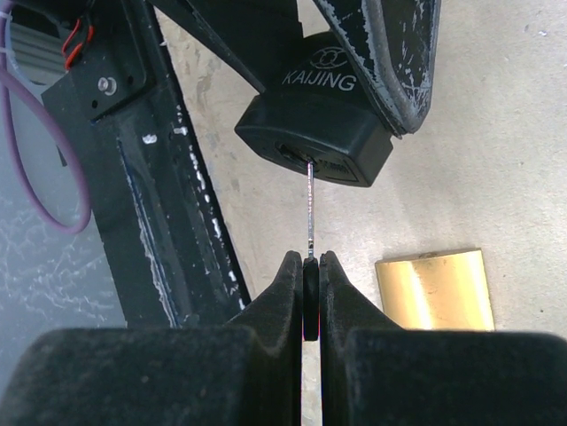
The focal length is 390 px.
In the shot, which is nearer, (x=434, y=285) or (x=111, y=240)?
(x=434, y=285)

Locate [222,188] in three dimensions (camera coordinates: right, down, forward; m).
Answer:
(-0.042, -0.017, 0.274)

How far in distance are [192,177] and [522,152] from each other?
0.688 ft

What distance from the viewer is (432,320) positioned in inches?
7.75

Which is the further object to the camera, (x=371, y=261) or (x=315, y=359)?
(x=371, y=261)

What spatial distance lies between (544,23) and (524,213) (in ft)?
0.308

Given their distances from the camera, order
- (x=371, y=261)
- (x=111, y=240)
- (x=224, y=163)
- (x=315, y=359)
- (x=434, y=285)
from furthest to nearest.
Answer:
(x=111, y=240), (x=224, y=163), (x=371, y=261), (x=434, y=285), (x=315, y=359)

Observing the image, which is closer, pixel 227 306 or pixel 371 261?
pixel 371 261

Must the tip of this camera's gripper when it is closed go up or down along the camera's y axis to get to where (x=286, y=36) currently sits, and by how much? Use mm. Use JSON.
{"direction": "up", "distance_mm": 86}

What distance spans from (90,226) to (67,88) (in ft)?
0.374

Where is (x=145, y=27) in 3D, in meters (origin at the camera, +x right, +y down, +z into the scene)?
(-0.100, -0.135, 0.290)

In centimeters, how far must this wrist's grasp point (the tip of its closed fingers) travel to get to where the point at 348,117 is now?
5.8

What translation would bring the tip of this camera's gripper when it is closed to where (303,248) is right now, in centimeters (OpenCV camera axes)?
(0.2, 0.5, 9.9)

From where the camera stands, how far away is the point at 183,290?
290mm

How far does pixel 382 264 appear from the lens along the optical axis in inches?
8.26

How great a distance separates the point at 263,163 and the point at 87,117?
0.512 feet

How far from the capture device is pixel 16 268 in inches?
14.88

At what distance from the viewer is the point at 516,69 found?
18.5 centimetres

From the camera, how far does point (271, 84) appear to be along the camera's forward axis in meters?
0.143

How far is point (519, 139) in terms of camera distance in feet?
0.612

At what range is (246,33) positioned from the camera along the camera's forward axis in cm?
14.0

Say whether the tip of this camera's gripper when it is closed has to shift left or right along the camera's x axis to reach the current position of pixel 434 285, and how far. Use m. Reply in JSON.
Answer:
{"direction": "right", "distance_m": 0.068}

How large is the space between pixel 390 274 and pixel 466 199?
0.058 metres

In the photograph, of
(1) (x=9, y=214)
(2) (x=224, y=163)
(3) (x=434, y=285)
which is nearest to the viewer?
(3) (x=434, y=285)

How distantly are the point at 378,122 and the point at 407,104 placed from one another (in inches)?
0.40

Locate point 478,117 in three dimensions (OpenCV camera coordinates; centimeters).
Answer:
(10.3, -5.0, 19.5)

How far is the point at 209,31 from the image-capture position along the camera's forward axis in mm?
134
